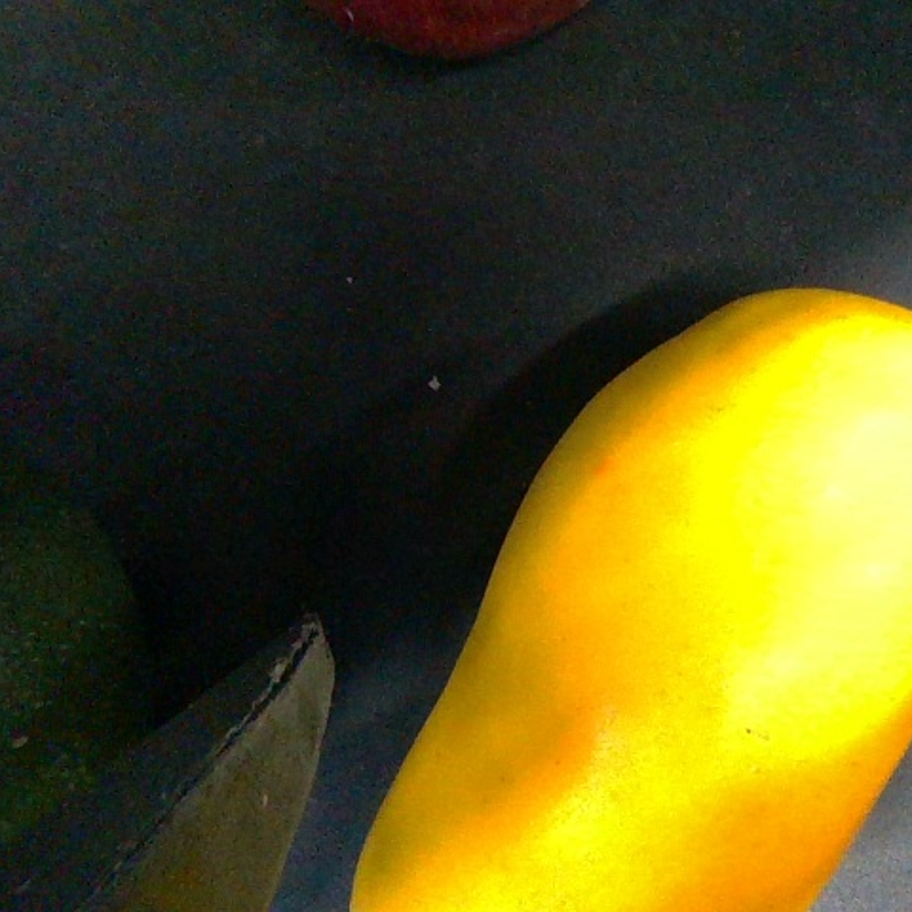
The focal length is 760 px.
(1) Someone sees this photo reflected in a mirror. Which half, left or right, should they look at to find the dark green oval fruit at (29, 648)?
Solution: right
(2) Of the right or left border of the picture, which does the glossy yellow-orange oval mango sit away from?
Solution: left
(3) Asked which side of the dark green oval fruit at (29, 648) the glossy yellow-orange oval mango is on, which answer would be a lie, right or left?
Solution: left
